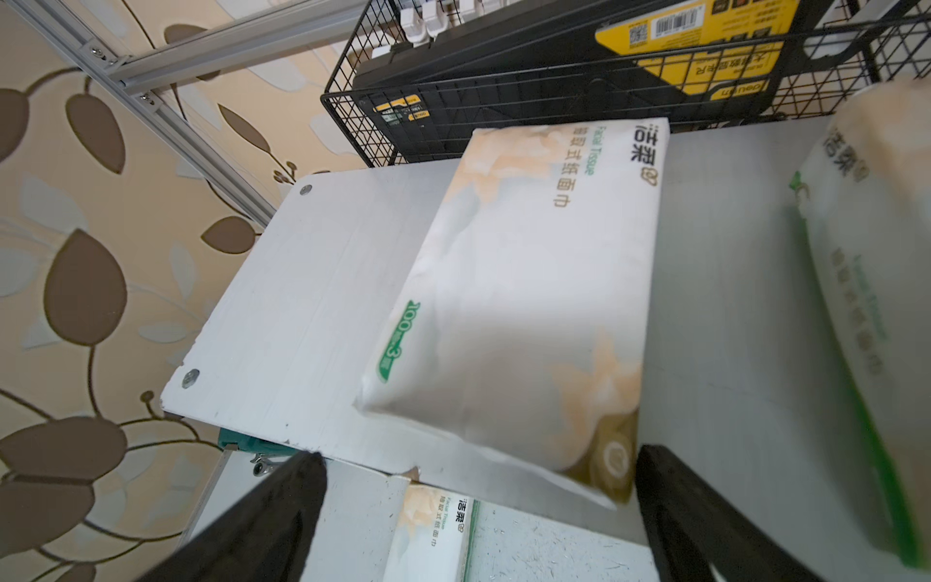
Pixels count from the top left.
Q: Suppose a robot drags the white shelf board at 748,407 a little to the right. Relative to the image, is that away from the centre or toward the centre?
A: away from the centre
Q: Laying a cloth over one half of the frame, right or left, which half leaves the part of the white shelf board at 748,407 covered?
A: right
